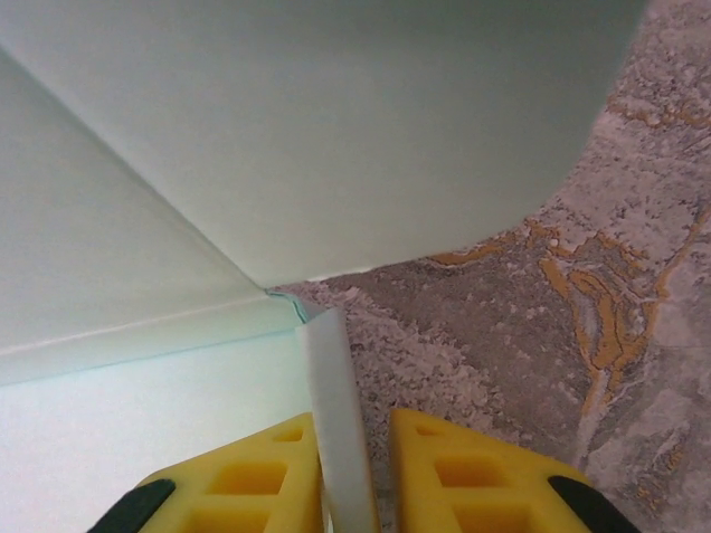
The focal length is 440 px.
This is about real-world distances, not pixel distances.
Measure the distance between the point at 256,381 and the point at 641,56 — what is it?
116mm

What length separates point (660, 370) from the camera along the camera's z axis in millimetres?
92

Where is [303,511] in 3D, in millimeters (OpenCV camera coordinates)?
(-7, 34, 60)

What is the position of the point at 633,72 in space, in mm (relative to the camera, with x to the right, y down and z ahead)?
(64, -45, 100)

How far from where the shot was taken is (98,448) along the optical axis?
10.6cm

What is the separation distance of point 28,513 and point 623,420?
14.7 centimetres

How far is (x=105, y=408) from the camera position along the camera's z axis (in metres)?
0.105

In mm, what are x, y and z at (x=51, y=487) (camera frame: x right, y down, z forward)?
(-76, 55, 108)

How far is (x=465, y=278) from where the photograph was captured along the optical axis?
0.336 ft

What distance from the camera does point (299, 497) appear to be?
60 mm

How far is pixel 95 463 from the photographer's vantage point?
0.107m

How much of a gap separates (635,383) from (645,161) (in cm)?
4.9

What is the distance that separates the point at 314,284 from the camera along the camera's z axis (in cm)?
10.9

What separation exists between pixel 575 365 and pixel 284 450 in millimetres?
65

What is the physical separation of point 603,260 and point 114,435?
0.402 ft

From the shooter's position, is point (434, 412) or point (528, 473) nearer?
point (528, 473)

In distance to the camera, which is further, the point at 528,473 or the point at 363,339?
the point at 363,339

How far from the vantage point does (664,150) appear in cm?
9.7

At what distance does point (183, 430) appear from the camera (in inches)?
4.11

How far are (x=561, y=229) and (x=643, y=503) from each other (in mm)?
60

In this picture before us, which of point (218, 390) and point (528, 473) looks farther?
point (218, 390)
